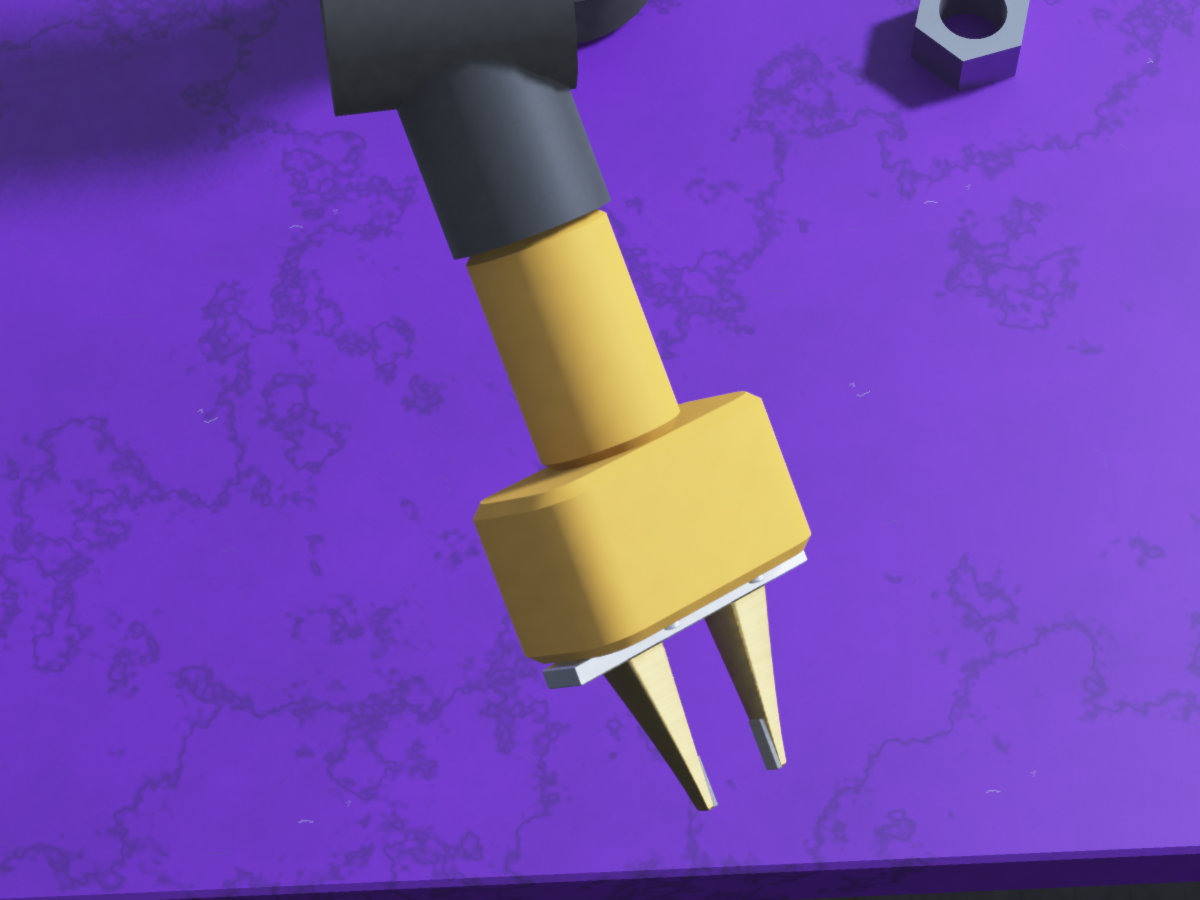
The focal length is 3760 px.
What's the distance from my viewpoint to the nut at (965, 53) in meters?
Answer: 1.34 m.
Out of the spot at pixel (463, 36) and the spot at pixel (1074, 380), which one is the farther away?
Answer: The spot at pixel (1074, 380).
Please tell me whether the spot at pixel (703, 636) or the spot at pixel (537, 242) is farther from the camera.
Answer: The spot at pixel (703, 636).
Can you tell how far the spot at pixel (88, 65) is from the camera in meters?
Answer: 1.36 m.
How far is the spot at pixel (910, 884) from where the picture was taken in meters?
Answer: 1.24 m.
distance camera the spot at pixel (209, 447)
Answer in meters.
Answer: 1.29 m.
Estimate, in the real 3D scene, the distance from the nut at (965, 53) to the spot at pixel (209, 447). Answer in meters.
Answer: 0.30 m.
